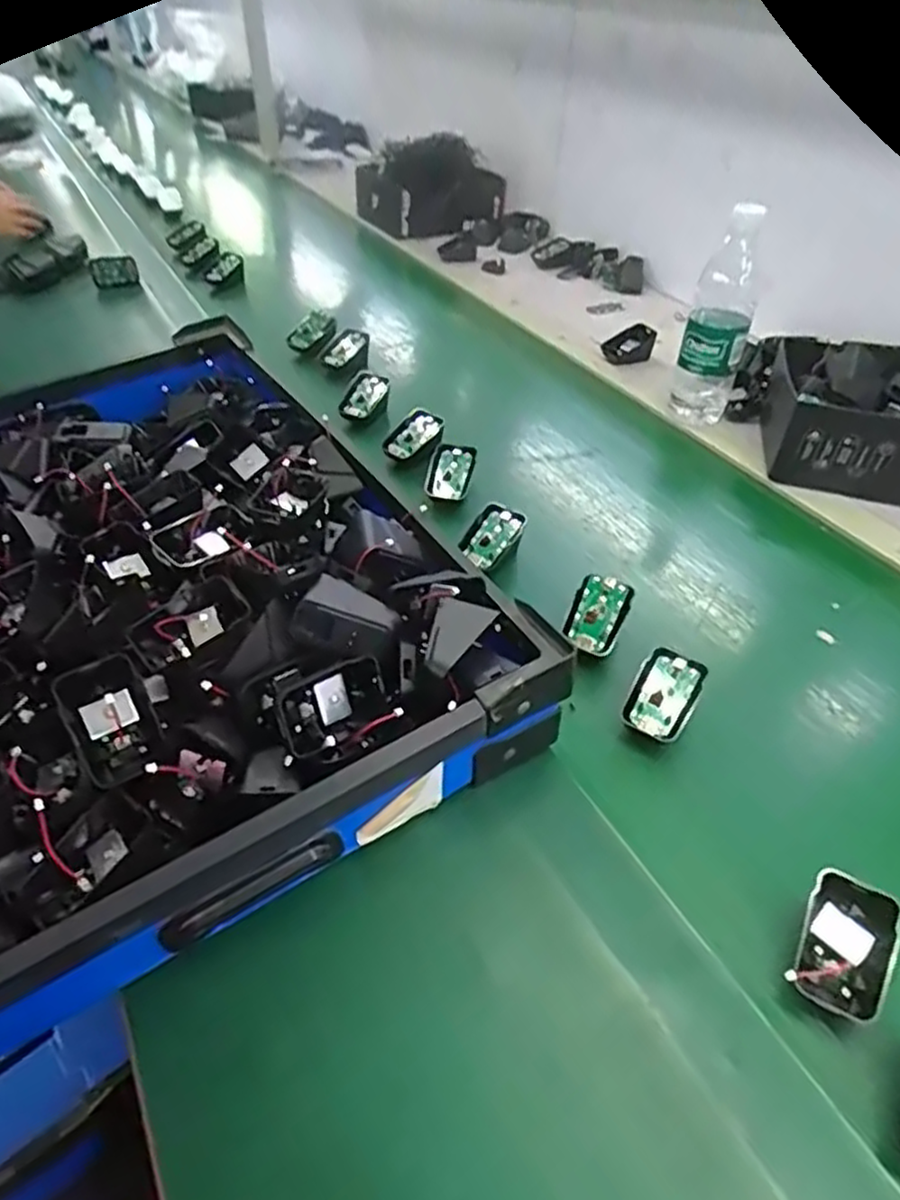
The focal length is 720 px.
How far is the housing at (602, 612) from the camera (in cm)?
56.5
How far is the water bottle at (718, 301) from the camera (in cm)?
79.1
